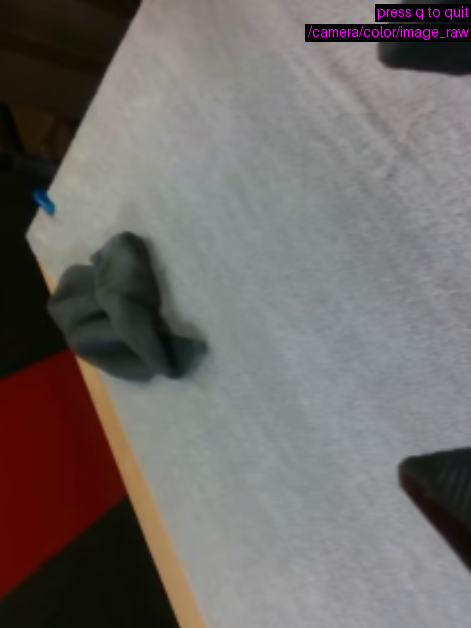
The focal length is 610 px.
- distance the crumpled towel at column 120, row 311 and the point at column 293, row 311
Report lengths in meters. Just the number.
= 0.184
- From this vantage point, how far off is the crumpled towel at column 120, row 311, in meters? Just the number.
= 0.593
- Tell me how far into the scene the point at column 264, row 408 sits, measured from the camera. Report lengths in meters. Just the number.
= 0.518
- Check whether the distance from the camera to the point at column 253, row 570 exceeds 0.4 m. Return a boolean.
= True
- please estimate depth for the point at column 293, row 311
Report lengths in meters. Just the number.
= 0.499
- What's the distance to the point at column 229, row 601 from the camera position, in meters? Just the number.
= 0.541
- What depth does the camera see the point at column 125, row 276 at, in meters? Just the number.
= 0.618
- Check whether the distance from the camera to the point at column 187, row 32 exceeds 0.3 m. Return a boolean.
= True
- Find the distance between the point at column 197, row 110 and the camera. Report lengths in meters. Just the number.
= 0.585
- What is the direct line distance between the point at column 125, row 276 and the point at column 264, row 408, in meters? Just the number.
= 0.205
